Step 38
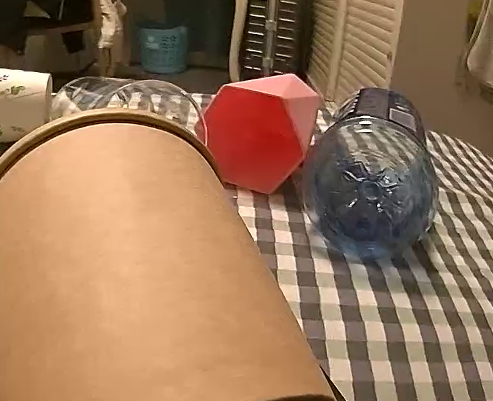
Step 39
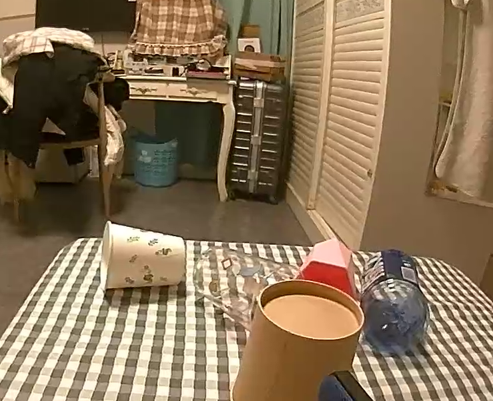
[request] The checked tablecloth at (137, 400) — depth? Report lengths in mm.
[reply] The checked tablecloth at (137, 400) has a depth from the camera of 256 mm.
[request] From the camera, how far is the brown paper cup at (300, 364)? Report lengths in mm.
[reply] The depth at the brown paper cup at (300, 364) is 226 mm.
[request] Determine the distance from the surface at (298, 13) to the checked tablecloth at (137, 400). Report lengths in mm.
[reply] The distance of the surface at (298, 13) from the checked tablecloth at (137, 400) is about 2510 mm.
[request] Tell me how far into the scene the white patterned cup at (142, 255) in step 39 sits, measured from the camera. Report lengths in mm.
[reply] The white patterned cup at (142, 255) in step 39 is at a depth of 382 mm.
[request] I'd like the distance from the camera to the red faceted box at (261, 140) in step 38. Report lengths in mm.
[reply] The range from the camera to the red faceted box at (261, 140) in step 38 is 227 mm.
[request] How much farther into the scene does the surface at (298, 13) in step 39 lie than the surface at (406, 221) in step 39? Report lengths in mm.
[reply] The depth gap between the surface at (406, 221) in step 39 and the farther surface at (298, 13) in step 39 is 1068 mm.
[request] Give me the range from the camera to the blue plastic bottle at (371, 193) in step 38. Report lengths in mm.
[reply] The z-distance from the camera to the blue plastic bottle at (371, 193) in step 38 is 188 mm.
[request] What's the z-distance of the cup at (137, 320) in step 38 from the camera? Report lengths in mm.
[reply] The cup at (137, 320) in step 38 has a depth from the camera of 62 mm.
